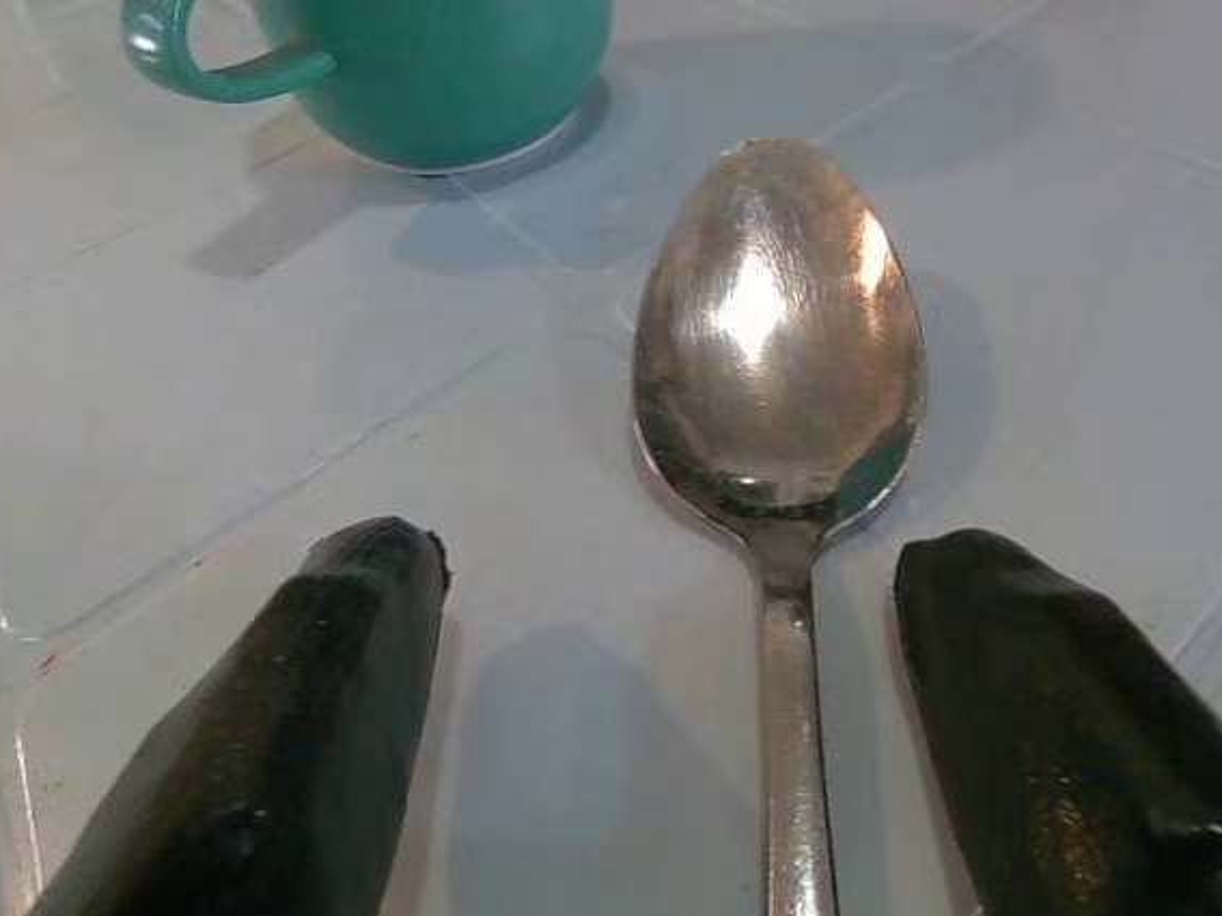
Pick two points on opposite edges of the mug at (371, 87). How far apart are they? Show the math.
Actual size ≈ 8.5 cm
Endpoints: (167, 87), (589, 87)
Size in the image = 589 - 167 = 422 px
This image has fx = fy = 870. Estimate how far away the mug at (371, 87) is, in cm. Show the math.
Depth = focal length · actual size / size in the image = 870 · 8.5 / 422 = 17.5 cm
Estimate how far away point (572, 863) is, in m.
0.097
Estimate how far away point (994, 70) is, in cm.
19.3
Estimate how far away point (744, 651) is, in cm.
10.9
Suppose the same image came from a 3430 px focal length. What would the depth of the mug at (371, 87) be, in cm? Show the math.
Depth = focal length · actual size / size in the image = 3430 · 8.5 / 422 = 69.1 cm
